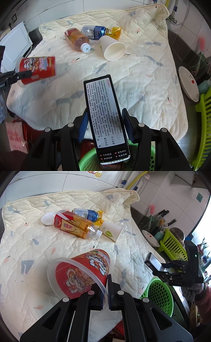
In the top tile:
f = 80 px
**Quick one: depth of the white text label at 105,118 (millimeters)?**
99 millimeters.

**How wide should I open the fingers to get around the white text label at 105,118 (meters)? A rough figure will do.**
0.04 meters.

